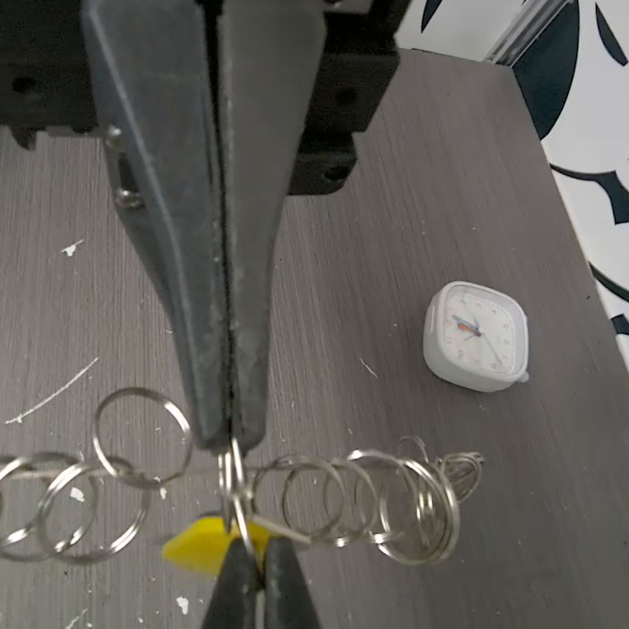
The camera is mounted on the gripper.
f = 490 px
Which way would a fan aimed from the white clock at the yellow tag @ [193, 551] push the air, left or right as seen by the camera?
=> left
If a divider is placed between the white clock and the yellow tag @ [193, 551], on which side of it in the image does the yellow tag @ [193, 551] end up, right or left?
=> left
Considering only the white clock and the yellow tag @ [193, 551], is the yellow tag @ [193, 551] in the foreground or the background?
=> the foreground
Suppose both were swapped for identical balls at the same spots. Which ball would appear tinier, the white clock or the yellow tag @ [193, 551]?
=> the white clock
